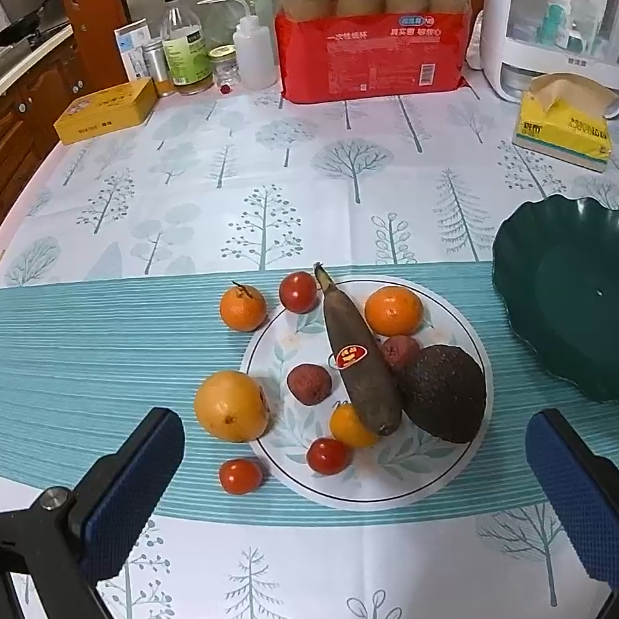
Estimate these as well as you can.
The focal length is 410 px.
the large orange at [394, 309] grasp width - 2 inches
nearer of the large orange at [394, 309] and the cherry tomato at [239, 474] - the cherry tomato
